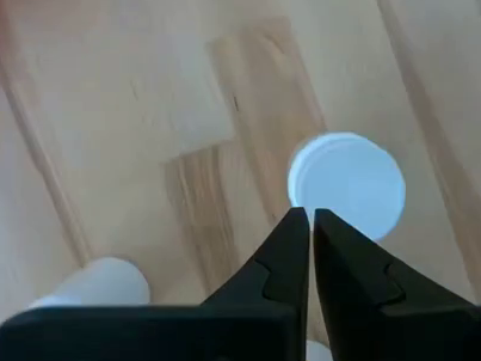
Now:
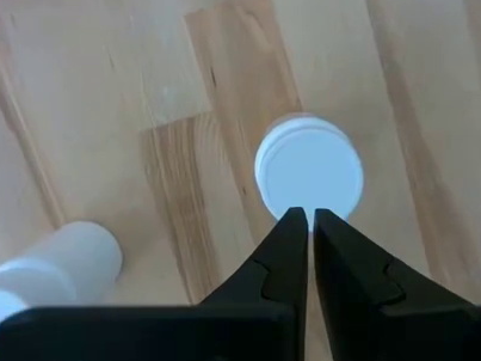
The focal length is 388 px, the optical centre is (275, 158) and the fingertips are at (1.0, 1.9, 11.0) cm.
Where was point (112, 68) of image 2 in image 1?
[136, 101]
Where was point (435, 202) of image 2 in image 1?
[472, 217]
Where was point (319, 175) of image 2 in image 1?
[359, 187]
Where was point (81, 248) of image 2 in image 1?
[107, 283]
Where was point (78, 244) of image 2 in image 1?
[103, 280]
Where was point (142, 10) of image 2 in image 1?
[163, 41]
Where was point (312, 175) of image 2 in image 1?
[352, 188]
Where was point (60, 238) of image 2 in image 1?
[85, 275]
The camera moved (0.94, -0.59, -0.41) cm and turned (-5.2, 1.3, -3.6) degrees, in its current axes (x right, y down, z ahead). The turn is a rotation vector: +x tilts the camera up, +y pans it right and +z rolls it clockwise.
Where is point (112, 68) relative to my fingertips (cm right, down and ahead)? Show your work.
Match in image 1: (136, 101)
Lens distortion: small
With the camera's turn undone = (136, 101) rotated by (5.2, -1.3, 3.6) degrees = (128, 55)
Disparity in x = 128 − 112 = 16 px
Pixels from centre = 128 − 275 = -147 px
Depth = (focal length × move right − pixels from centre × move ahead) / disparity = (388 × 0.94 − (-147) × (-0.41)) / 16 = (364.72 − 60.27) / 16 = 304.45 / 16 = 19.0 cm
Right of the camera = (x − centre x) × depth / focal length = (112 − 275) × 19.0 / 388 = -8.0 cm
Down from the camera = (y − centre y) × depth / focal length = (68 − 158) × 19.0 / 388 = -4.4 cm
From the fingertips = (right, down, depth) − fingertips = (-8.0, -4.4, 19.0) − (1.0, 1.9, 11.0) = (-9.0, -6.3, 8.0) cm
If I closed now, would that point be between the fingertips? no
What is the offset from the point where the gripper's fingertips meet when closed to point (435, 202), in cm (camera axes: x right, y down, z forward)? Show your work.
Match in image 1: (472, 217)
Lens distortion: small
With the camera's turn undone = (472, 217) rotated by (5.2, -1.3, 3.6) degrees = (456, 193)
Disparity in x = 456 − 435 = 21 px
Pixels from centre = 456 − 275 = 181 px
Depth = (focal length × move right − pixels from centre × move ahead) / disparity = (388 × 0.94 − 181 × (-0.41)) / 21 = (364.72 − (-74.21)) / 21 = 438.93 / 21 = 20.9 cm
Right of the camera = (x − centre x) × depth / focal length = (435 − 275) × 20.9 / 388 = 8.6 cm
Down from the camera = (y − centre y) × depth / focal length = (202 − 158) × 20.9 / 388 = 2.4 cm
From the fingertips = (right, down, depth) − fingertips = (8.6, 2.4, 20.9) − (1.0, 1.9, 11.0) = (7.6, 0.5, 9.9) cm
If I closed now, would that point be between the fingertips? no
